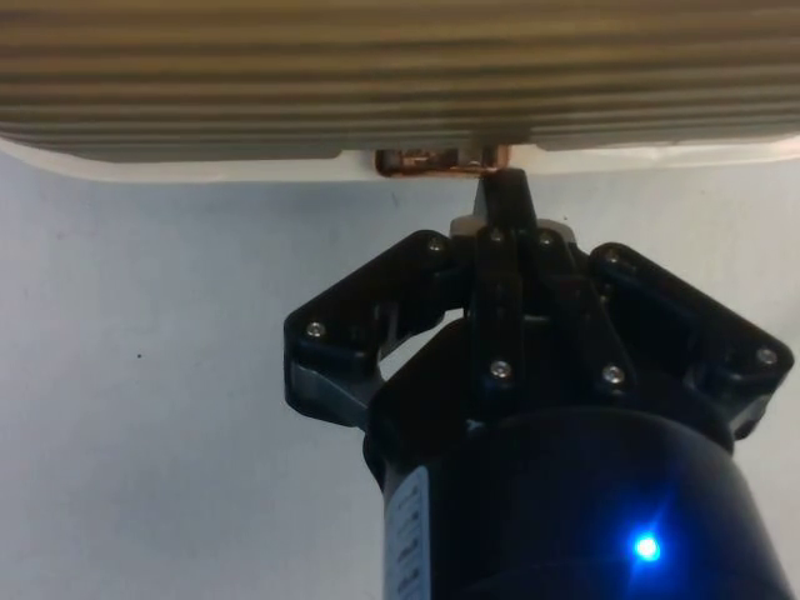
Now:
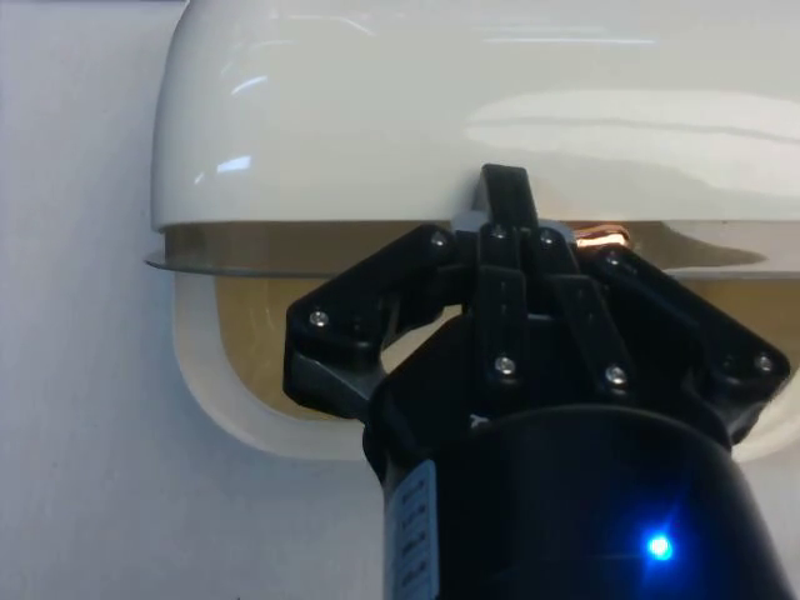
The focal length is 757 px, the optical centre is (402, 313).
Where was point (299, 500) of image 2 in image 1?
[186, 230]
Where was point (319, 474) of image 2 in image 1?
[206, 196]
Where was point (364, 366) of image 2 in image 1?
moved
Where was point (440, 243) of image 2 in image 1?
moved
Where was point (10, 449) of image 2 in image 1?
out of view
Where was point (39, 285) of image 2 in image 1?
out of view
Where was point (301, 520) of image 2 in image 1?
[194, 254]
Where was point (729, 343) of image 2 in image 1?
moved
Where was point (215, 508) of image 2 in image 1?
[79, 245]
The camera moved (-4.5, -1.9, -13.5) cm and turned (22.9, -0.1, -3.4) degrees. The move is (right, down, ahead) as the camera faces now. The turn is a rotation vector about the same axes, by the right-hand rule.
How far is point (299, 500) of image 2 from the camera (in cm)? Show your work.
Match in image 1: (186, 230)
Lens distortion: small
Without the rotation = (186, 230) rotated by (-22.9, 0.1, 3.4) degrees = (176, 526)
Parallax in x = 176 − 299 = -123 px
Pixels from centre = 176 − 402 = -226 px
Depth = (focal length × move right − pixels from centre × move ahead) ÷ parallax = (757 × (-4.5) − (-226) × (-13.5)) ÷ (-123) = (-3406.5 − 3051) ÷ (-123) = -6457.5 ÷ (-123) = 52.5 cm
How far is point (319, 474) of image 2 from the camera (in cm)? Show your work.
Match in image 1: (206, 196)
Lens distortion: small
Without the rotation = (206, 196) rotated by (-22.9, 0.1, 3.4) degrees = (203, 491)
Parallax in x = 203 − 319 = -116 px
Pixels from centre = 203 − 402 = -199 px
Depth = (focal length × move right − pixels from centre × move ahead) ÷ parallax = (757 × (-4.5) − (-199) × (-13.5)) ÷ (-116) = (-3406.5 − 2686.5) ÷ (-116) = -6093 ÷ (-116) = 52.5 cm
